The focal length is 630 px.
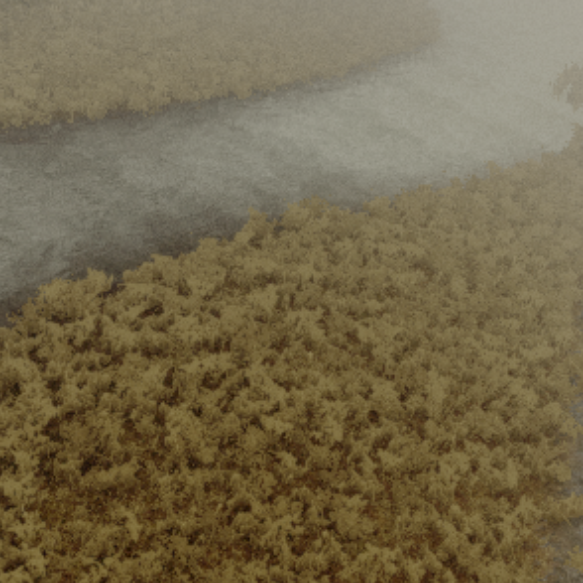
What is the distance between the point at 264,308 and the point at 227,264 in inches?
72.5

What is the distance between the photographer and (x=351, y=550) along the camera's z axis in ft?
34.8

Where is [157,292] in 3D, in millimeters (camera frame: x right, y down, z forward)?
(-2590, -93, 13890)

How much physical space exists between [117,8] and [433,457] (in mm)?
21291

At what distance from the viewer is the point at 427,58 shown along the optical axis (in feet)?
101

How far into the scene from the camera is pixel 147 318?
13.2 metres

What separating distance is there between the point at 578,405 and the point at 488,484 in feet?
10.4

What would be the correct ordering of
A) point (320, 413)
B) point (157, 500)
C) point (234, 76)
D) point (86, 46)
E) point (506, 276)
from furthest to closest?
point (234, 76) > point (86, 46) > point (506, 276) > point (320, 413) > point (157, 500)

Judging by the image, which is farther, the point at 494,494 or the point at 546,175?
the point at 546,175

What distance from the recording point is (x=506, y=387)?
13.9 m

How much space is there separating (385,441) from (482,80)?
79.5ft

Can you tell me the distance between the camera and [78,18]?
2310 cm

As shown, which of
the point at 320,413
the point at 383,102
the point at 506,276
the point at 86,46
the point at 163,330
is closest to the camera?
the point at 320,413

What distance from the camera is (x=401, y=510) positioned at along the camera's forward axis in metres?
11.2

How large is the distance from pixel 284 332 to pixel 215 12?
63.7 ft

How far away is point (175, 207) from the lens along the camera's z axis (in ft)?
55.0

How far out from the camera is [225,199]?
17475 mm

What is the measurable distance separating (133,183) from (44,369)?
6.32 m

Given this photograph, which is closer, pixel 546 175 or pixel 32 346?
pixel 32 346

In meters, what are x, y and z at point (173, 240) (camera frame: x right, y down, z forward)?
(-2.63, -1.29, 15.69)

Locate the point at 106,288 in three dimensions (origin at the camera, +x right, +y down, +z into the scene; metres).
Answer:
(-3.60, -0.19, 14.02)

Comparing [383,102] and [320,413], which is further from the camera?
[383,102]
